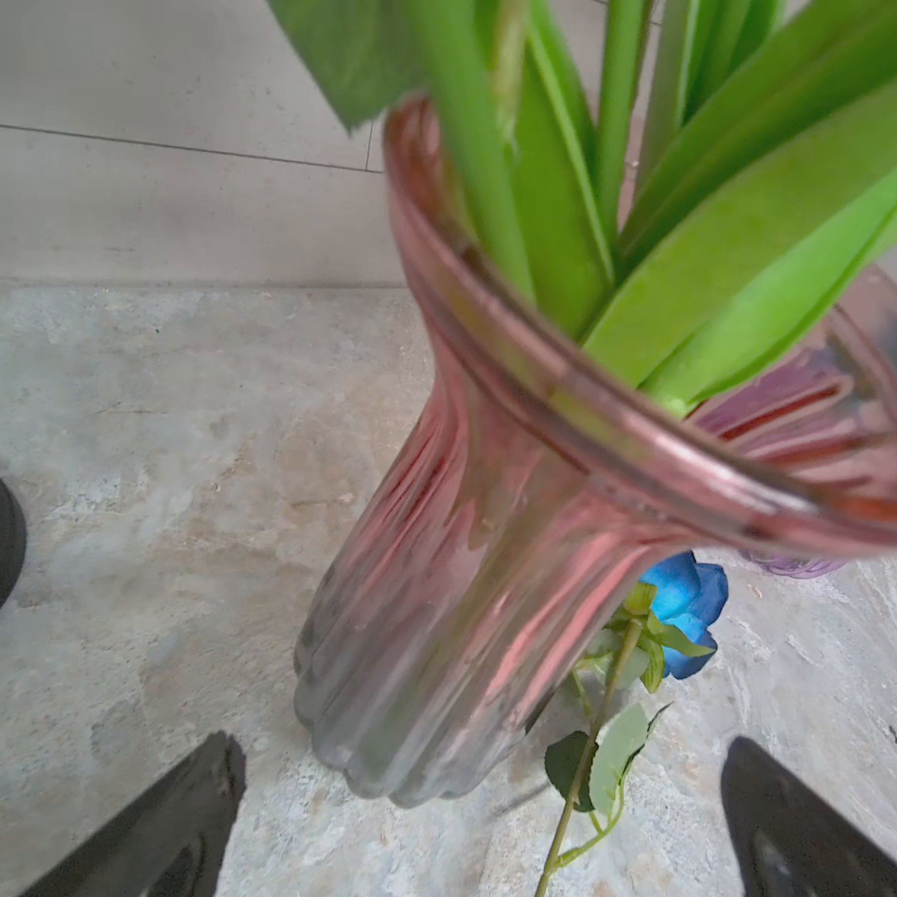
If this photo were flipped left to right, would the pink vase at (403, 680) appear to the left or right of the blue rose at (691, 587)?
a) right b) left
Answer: a
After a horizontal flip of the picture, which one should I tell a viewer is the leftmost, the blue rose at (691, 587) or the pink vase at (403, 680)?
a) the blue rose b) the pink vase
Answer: a
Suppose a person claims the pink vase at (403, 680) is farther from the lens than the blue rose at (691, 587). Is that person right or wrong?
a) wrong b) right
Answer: a
